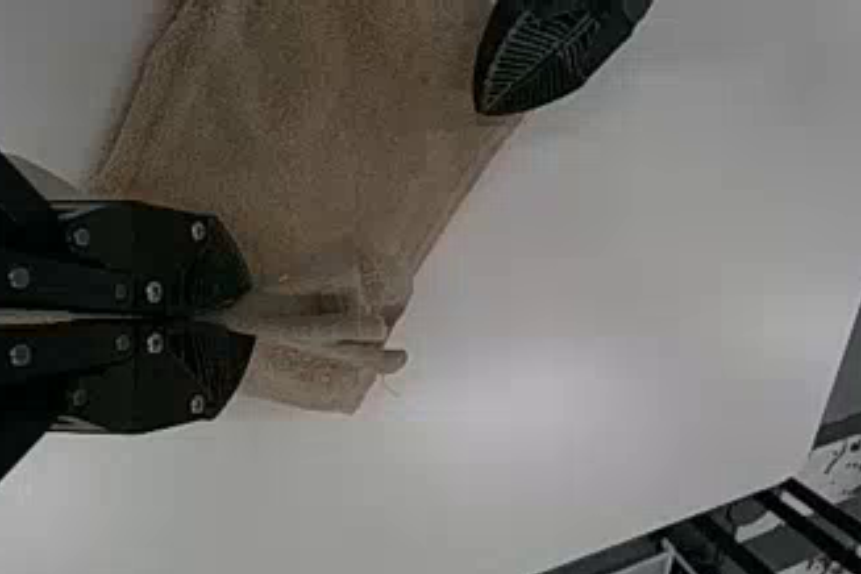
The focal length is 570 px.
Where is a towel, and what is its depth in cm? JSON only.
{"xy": [314, 146], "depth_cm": 29.3}
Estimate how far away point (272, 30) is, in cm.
26.6
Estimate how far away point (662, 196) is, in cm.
41.3
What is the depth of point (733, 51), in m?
0.388
